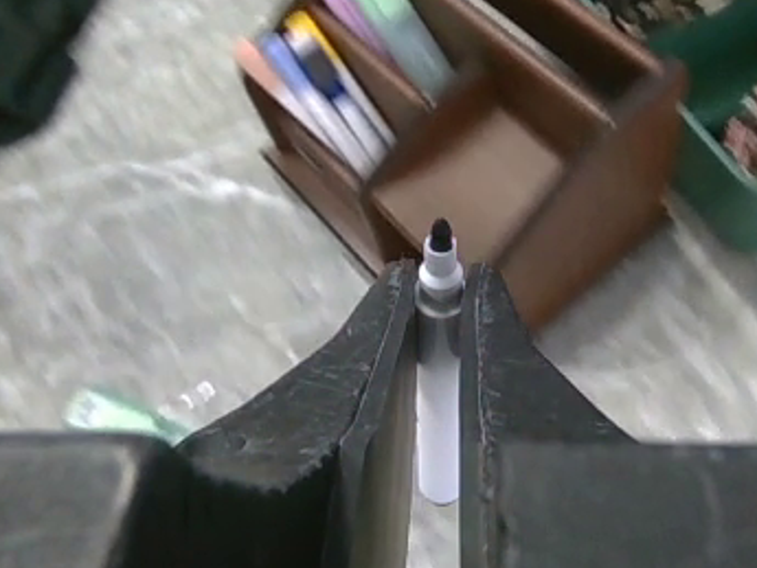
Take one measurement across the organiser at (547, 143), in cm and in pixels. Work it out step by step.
Physical size ≈ 22.3 cm
Opposite edges: (285, 0), (635, 245)
Size in the image = √((635 - 285)² + (245 - 0)²) = 427 px
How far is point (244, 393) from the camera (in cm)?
45.3
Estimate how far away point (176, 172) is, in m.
0.533
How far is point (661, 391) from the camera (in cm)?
43.1
